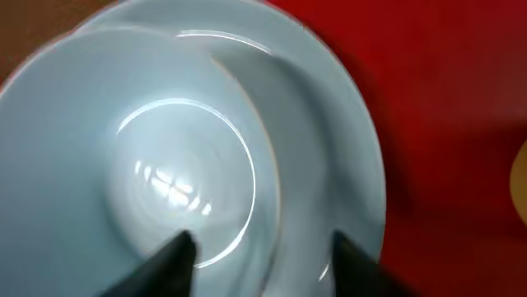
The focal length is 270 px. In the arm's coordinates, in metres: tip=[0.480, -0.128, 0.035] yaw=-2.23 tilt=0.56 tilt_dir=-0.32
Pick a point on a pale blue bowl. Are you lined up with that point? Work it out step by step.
Pale blue bowl: at (156, 157)
Going straight down, the gripper lands at: (277, 224)
Error right in the image ≈ -0.065 m
Error up in the image ≈ 0.032 m
Image right, in the arm's axes = (cos(yaw), sin(yaw)) = (cos(-2.23), sin(-2.23)) = (-0.612, -0.790)
Image up, in the arm's axes = (-sin(yaw), cos(yaw)) = (0.790, -0.612)
Move = error right · image right + error up · image up = -0.065 · (-0.612, -0.790) + 0.032 · (0.790, -0.612) = (0.065, 0.032) m
New position = tip + move = (0.480, -0.128) + (0.065, 0.032) = (0.545, -0.096) m
Length of the move = √(0.065² + 0.032²) = 0.072 m
Lined up (within 0.02 m)? 0.072 ≥ 0.02, so no
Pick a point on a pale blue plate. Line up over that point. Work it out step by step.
Pale blue plate: at (346, 141)
Going straight down, the gripper lands at: (277, 224)
Error right in the image ≈ 0.031 m
Error up in the image ≈ 0.039 m
Image right, in the arm's axes = (cos(yaw), sin(yaw)) = (cos(-2.23), sin(-2.23)) = (-0.612, -0.790)
Image up, in the arm's axes = (-sin(yaw), cos(yaw)) = (0.790, -0.612)
Move = error right · image right + error up · image up = 0.031 · (-0.612, -0.790) + 0.039 · (0.790, -0.612) = (0.012, -0.048) m
New position = tip + move = (0.480, -0.128) + (0.012, -0.048) = (0.492, -0.176) m
Length of the move = √(0.012² + (-0.048)²) = 0.049 m
Lined up before moving (within 0.02 m)? 0.049 ≥ 0.02, so no
